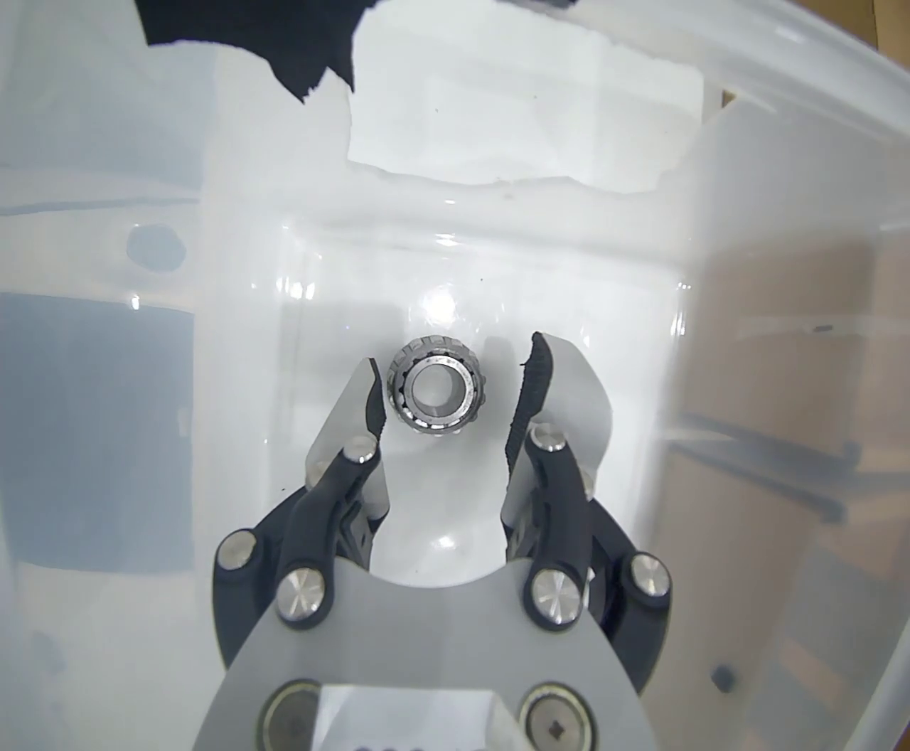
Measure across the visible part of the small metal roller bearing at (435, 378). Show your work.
Real size ≈ 3.6 cm
Edges: (435, 336), (435, 434)
Size in the image = 434 - 336 = 98 px
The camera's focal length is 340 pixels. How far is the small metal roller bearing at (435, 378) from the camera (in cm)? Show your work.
Depth = focal length * real size / size in the image = 340 * 3.6 / 98 = 12.5 cm
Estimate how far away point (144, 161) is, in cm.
12.0
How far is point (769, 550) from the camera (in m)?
0.102
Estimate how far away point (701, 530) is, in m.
0.128
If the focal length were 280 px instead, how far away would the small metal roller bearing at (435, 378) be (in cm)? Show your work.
Depth = focal length * real size / size in the image = 280 * 3.6 / 98 = 10.3 cm
